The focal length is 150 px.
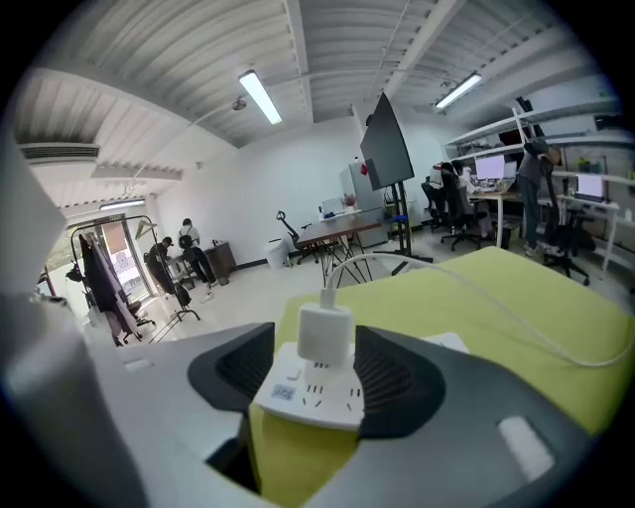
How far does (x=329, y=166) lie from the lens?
8.906 ft

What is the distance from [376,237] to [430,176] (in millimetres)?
1338

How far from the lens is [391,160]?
3.622ft

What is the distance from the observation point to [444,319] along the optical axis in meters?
0.164

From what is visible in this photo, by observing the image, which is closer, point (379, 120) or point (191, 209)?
point (379, 120)

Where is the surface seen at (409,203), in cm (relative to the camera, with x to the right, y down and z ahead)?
(190.9, -98.4, 269.4)

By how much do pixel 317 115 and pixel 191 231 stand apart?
3439 millimetres

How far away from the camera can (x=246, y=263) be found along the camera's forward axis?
11.049 ft

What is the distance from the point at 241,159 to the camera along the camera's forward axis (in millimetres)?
2716

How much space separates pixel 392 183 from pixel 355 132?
2.126 m

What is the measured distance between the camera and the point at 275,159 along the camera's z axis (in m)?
2.710

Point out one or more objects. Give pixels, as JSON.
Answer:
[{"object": "strip", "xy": [313, 394]}, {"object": "charger", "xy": [325, 332]}]

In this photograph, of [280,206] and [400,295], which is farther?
[280,206]

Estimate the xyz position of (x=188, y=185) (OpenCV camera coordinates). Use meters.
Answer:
(-3.192, -1.672, 2.869)

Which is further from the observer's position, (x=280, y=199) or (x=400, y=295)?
(x=280, y=199)

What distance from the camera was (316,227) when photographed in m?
1.458

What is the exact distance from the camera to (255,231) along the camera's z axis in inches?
124.46

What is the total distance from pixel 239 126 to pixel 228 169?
985 millimetres
